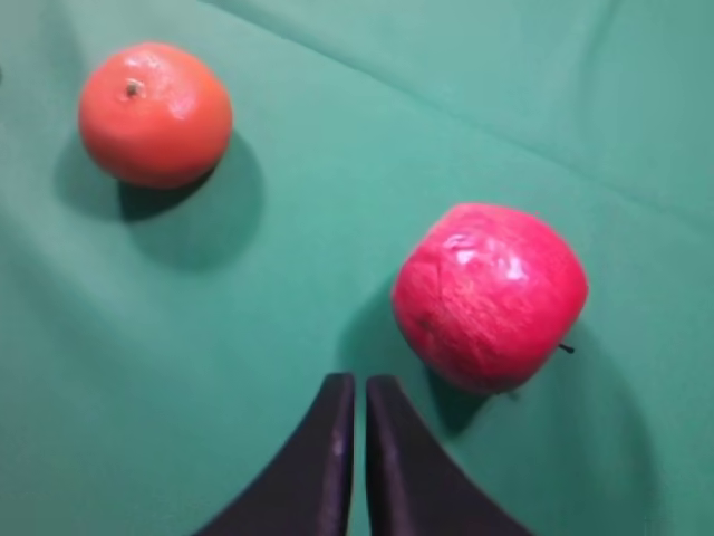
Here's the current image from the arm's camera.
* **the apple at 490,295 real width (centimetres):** 6.6
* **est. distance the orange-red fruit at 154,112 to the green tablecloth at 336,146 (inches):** 3.9
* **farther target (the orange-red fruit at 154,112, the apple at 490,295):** orange-red fruit
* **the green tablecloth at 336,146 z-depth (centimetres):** 31.6
